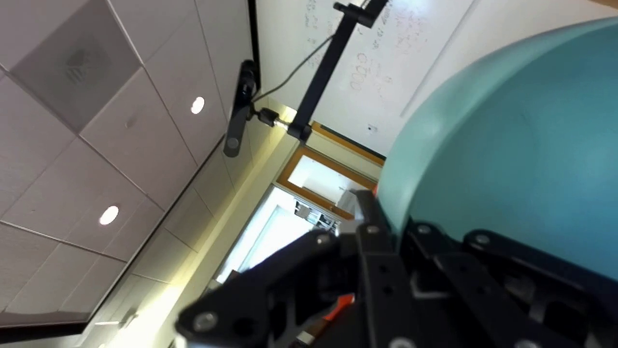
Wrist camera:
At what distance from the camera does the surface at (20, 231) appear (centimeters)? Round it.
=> 209 cm
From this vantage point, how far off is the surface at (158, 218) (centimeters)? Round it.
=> 361 cm
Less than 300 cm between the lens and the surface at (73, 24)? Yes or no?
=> Yes
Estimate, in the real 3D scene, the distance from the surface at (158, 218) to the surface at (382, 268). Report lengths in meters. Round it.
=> 3.88 m
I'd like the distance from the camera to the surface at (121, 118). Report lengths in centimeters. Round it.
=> 239 cm
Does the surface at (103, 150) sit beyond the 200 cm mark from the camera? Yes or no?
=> Yes
